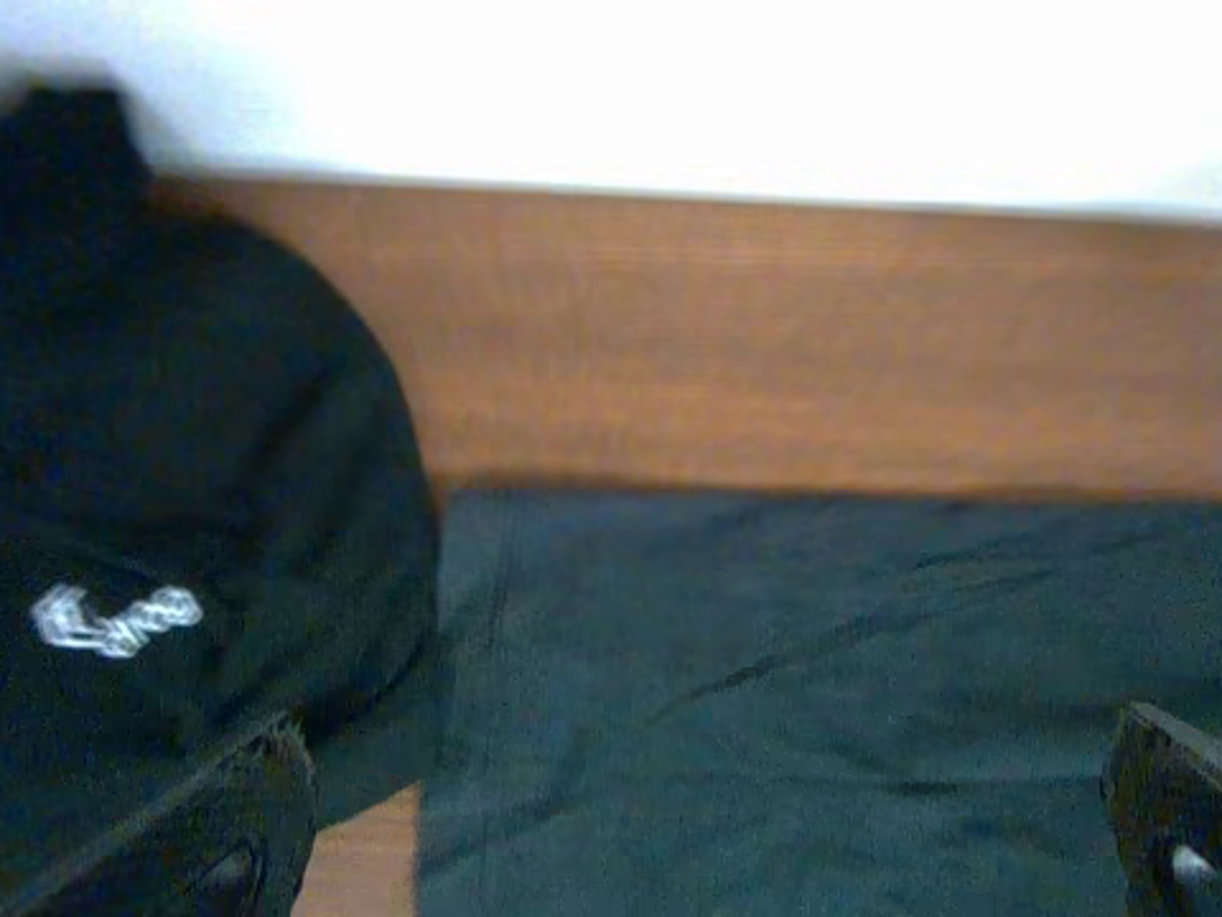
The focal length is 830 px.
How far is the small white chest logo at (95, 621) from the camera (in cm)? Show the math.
Physical size ~ 5.2 cm
Opposite edges: (34, 620), (197, 624)
Size in the image = sqrt((197 - 34)**2 + (624 - 620)**2) = 163 px
Distance from the camera = focal length * physical size / size in the image = 830 * 5.2 / 163 = 26.5 cm
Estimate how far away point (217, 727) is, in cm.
26.0
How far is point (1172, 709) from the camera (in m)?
0.300
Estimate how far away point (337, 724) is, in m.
0.266
